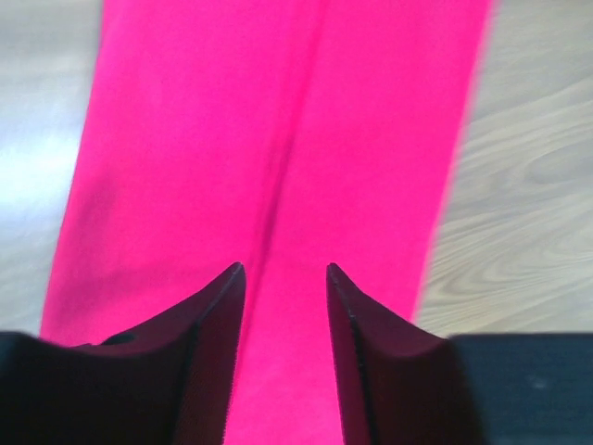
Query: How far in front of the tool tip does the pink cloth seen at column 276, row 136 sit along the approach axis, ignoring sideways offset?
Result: Still 101 millimetres.
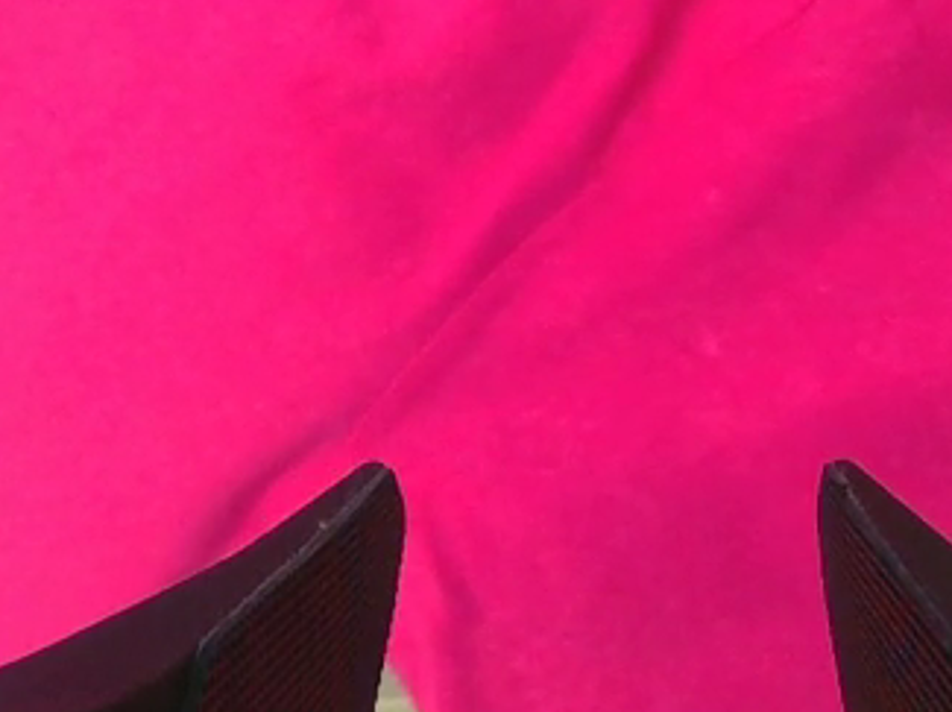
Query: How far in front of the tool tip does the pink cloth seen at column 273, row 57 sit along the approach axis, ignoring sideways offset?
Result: Still 158 millimetres.
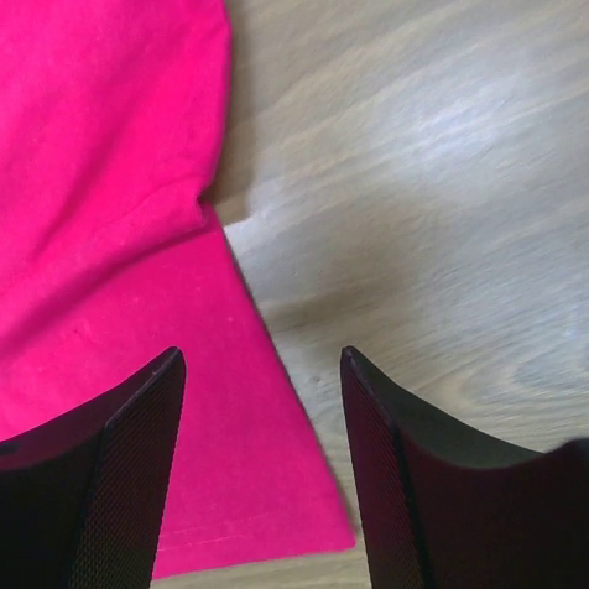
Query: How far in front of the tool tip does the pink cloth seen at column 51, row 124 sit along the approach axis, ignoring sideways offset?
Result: Still 96 millimetres.
